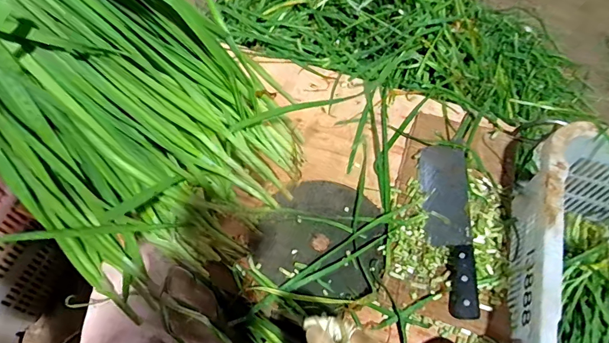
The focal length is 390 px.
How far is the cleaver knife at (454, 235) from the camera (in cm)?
57.4
